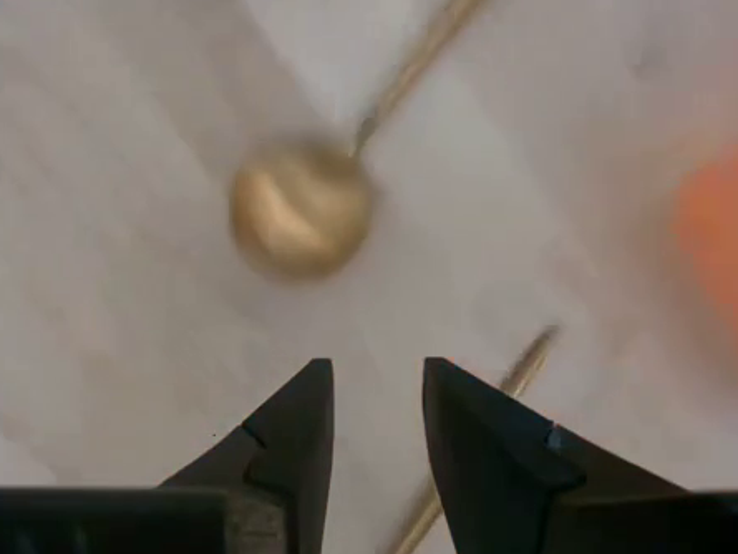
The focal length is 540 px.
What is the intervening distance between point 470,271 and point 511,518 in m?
0.146

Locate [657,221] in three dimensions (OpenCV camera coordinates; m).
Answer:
(0.106, -0.021, 0.206)

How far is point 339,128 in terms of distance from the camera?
194mm

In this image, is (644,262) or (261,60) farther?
(644,262)

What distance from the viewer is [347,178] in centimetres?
19.3

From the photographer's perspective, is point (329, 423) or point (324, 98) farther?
point (324, 98)

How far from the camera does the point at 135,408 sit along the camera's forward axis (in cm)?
21.4

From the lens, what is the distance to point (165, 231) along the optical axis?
200 mm

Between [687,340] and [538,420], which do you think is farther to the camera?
[687,340]

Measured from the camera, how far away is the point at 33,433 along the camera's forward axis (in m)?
0.215

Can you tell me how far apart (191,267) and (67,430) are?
0.092 metres

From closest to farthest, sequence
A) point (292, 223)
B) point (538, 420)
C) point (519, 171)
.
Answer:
point (538, 420), point (292, 223), point (519, 171)

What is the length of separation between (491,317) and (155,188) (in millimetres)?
139

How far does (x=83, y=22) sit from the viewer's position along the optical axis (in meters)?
0.183

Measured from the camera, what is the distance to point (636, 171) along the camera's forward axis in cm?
20.3

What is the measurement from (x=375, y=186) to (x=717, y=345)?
5.80 inches

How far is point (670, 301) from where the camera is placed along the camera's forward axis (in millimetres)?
213

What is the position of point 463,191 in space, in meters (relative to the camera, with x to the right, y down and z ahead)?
(0.034, -0.032, 0.202)

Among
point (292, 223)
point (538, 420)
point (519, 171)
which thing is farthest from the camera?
point (519, 171)

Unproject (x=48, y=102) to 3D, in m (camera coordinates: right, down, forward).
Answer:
(-0.119, -0.065, 0.188)

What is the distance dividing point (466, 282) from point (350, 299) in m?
0.045

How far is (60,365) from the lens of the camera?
20.9cm

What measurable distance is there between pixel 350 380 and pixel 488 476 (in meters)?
0.144
